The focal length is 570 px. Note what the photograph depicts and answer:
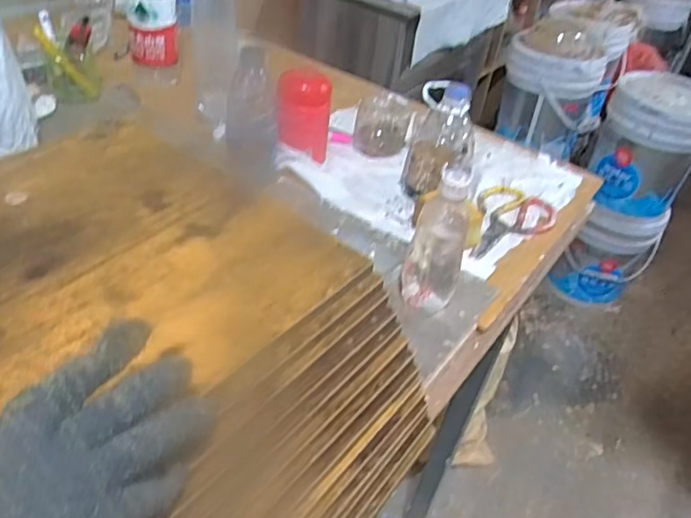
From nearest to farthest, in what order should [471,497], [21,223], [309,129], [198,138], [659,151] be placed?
[21,223] < [309,129] < [198,138] < [471,497] < [659,151]

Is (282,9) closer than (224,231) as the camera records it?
No

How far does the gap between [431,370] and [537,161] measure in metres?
0.572

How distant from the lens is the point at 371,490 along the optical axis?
467mm

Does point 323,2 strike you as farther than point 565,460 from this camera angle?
Yes

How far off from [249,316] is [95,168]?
22.9 cm

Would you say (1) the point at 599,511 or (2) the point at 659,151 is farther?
(2) the point at 659,151

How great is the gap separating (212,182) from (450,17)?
146.0 cm

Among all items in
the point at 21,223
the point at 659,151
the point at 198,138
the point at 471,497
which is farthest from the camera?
the point at 659,151

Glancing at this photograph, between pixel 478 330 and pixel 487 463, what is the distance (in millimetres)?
912

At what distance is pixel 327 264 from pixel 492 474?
1190 millimetres

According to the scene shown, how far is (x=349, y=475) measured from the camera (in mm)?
448

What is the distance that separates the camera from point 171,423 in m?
0.302

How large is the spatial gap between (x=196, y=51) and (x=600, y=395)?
146.8 cm

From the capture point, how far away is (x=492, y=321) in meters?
0.699

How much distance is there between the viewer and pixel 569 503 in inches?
55.67

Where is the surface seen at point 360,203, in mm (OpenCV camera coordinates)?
(22, -82, 843)

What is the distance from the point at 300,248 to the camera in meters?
0.465

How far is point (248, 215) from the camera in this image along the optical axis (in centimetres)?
49.3

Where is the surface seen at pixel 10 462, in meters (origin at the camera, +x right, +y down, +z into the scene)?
(-0.148, 0.089, 0.252)

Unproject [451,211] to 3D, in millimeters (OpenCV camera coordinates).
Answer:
(112, -50, 604)

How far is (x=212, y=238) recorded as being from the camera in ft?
1.524

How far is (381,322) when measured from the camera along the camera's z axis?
46.6 cm
